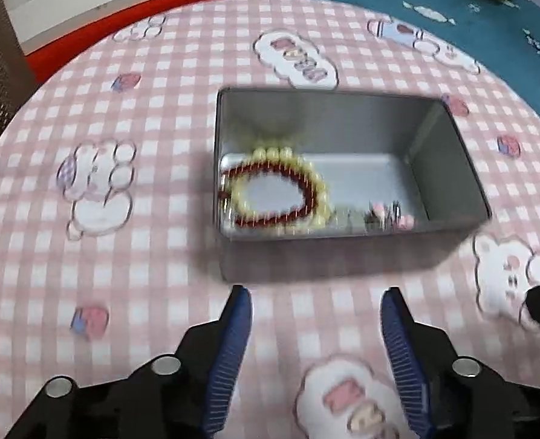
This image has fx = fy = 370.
- How far off is point (276,346) from whoever took this picture? Round it.
- Somewhere near 8 inches.
- What is the depth value of point (84,260)? Round it.
- About 8 inches from the camera.
- Find the distance between point (458,147) and point (376,305). Round it.
- Close to 4 inches.
- Of point (536,167) and point (348,291), which one is farther from the camera?
- Point (536,167) is further.
- Depth estimate for point (251,360), please. Round it.
- 8 inches, roughly.
- Estimate the camera's range to point (458,147). Round it.
- Its depth is about 8 inches.
- Report the depth value at point (376,305). Round it.
- About 8 inches.
- Length of the straight line joining point (276,346) and point (84,260)? Round it.
- roughly 5 inches
